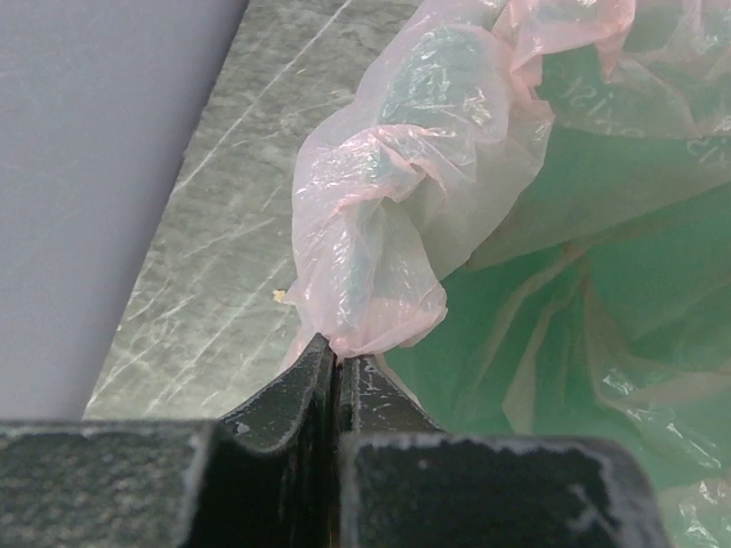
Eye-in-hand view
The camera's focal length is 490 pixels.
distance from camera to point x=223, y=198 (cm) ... 45.9
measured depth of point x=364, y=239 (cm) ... 13.0
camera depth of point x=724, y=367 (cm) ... 25.9
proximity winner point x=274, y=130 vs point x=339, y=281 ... point x=339, y=281
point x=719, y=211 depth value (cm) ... 25.4
